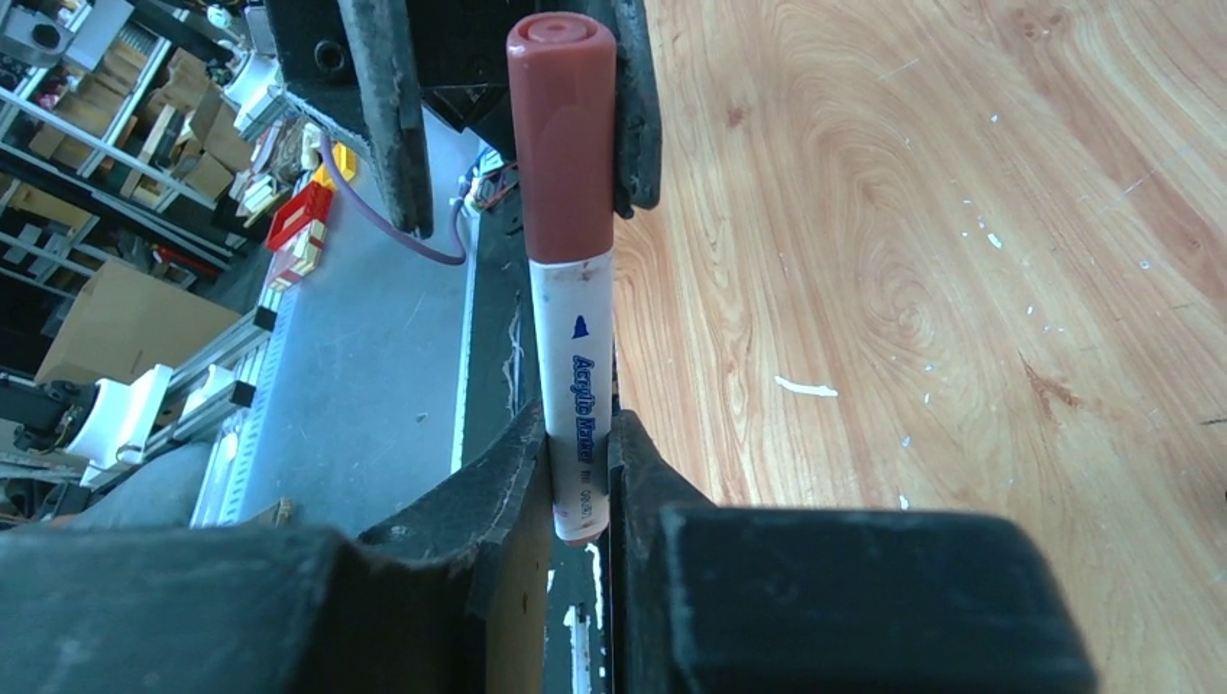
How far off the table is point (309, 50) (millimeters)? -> roughly 251mm
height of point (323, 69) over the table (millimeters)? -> roughly 247mm
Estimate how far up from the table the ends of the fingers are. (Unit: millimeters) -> roughly 170mm
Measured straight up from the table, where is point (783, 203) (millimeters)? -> roughly 0mm
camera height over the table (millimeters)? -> roughly 277mm
